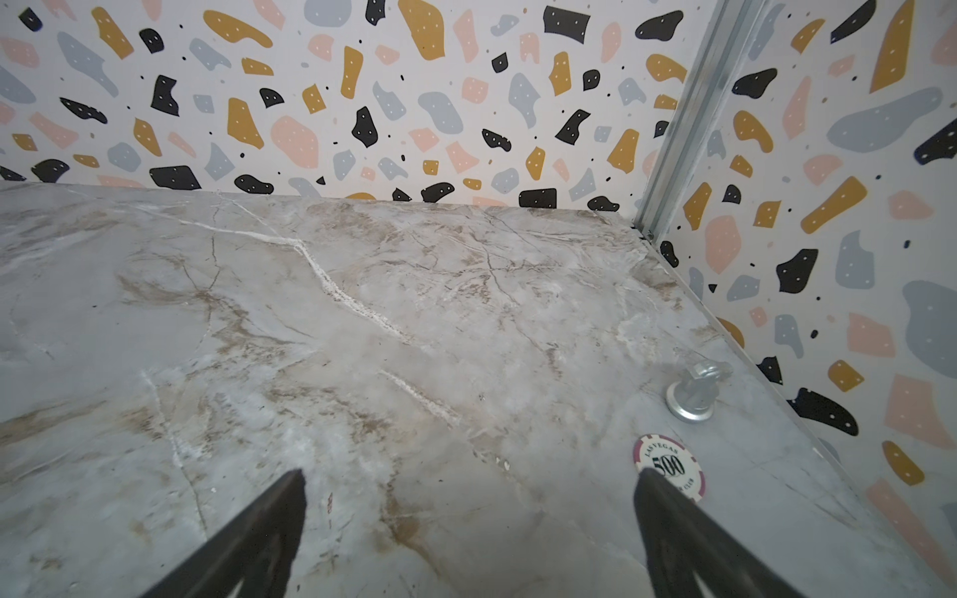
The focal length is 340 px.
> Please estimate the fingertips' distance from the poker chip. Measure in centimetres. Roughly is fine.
17 cm.
